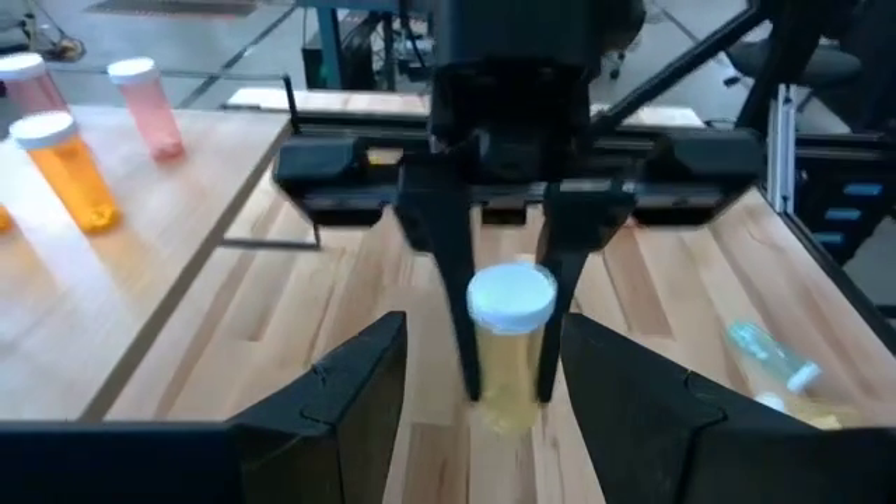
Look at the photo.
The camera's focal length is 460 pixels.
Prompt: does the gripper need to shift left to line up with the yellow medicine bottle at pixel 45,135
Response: Yes.

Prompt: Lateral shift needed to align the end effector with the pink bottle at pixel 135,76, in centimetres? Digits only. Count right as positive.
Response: -21.1

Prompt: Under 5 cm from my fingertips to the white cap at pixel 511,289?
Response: Yes.

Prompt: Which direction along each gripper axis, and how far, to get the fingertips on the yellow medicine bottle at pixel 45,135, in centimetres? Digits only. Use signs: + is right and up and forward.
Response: [-21.4, 3.6, 13.5]

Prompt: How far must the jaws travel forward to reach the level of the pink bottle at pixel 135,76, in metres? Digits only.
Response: 0.208

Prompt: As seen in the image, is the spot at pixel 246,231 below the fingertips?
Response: No.

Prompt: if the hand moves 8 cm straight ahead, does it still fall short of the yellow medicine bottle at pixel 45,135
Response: Yes.

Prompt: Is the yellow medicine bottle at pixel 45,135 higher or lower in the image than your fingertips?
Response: Higher.

